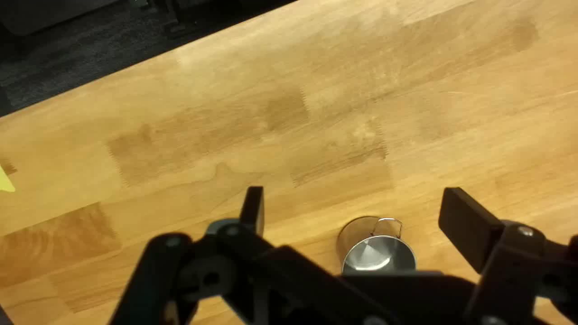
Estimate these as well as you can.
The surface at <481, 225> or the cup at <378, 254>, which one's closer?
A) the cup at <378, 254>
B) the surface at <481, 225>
B
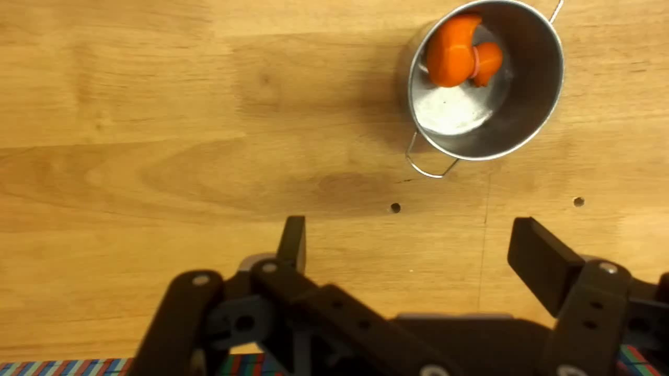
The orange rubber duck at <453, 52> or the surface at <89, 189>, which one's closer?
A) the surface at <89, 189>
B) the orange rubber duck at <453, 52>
B
